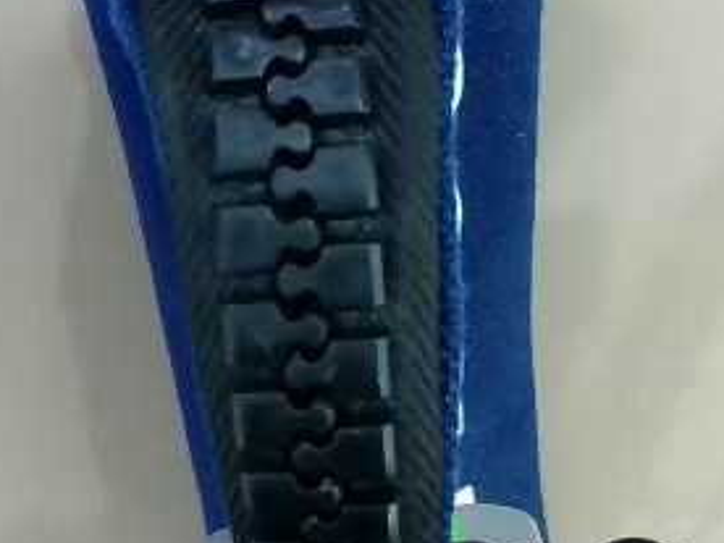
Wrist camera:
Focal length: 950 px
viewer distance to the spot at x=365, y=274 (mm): 78
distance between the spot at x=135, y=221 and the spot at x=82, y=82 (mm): 29
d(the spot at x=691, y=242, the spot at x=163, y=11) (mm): 146
